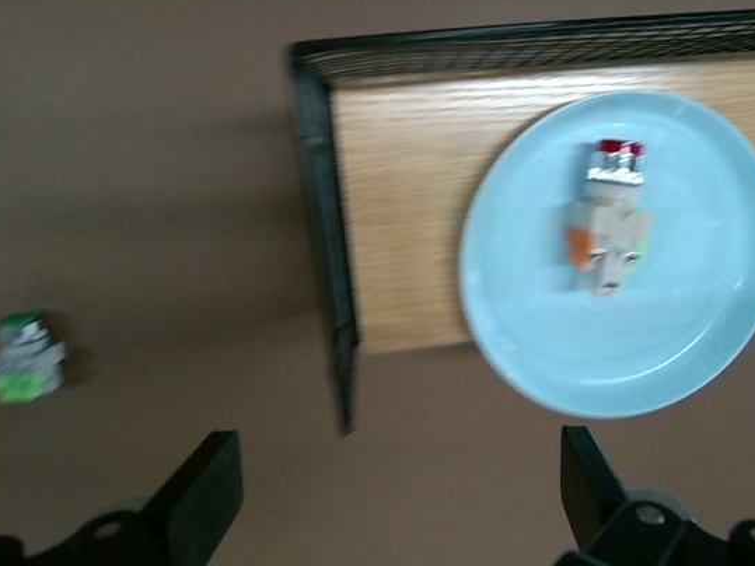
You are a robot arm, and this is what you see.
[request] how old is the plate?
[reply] Can't tell the plate's age from a photo.
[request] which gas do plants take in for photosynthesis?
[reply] Carbon dioxide
[request] Camera view: the plate at pixel (x=685, y=329) left or right of the gripper? Answer in a sentence.
[reply] I'm going with right.
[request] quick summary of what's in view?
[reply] A light blue plate holding a small device with a red top sits over a wood-look surface with a black mesh rim, with a similar green-topped device off to the left and two black gripper fingers at the bottom.
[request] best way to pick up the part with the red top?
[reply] Grip its body sides gently, avoid pressing the top.
